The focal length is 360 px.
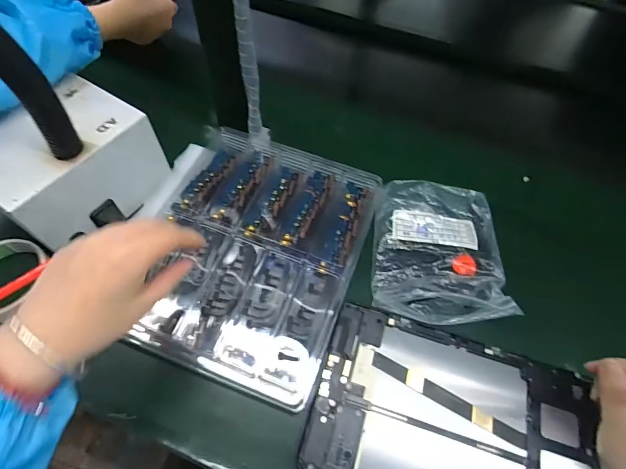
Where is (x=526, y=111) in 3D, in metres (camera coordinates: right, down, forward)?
(0.801, -0.461, 1.352)

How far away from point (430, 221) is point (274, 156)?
205 millimetres

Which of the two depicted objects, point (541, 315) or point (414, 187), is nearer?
point (414, 187)

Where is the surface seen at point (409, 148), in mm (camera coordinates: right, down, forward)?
(432, -383, 1608)

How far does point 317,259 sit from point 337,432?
16.2 centimetres

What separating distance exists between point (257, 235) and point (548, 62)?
1.269 m

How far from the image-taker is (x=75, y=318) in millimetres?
219

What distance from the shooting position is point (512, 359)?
0.339m

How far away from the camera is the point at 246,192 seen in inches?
16.47

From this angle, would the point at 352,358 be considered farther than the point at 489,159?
No

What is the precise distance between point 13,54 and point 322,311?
322mm

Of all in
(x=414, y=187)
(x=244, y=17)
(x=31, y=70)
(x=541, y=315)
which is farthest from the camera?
(x=541, y=315)

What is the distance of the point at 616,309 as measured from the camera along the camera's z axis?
2.825 ft

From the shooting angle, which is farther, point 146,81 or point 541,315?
point 541,315

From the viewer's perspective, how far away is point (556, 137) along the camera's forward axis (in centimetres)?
125.1

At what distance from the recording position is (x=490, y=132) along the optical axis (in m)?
1.455

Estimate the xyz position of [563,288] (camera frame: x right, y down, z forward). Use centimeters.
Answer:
(74.9, 16.1, 107.7)

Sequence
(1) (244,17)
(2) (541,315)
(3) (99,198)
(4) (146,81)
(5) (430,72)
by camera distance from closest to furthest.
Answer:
(1) (244,17), (3) (99,198), (4) (146,81), (2) (541,315), (5) (430,72)

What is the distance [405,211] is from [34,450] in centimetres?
37.8

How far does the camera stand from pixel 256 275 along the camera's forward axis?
369mm

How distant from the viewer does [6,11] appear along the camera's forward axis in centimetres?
34.0

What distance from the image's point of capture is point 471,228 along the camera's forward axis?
42.3 centimetres
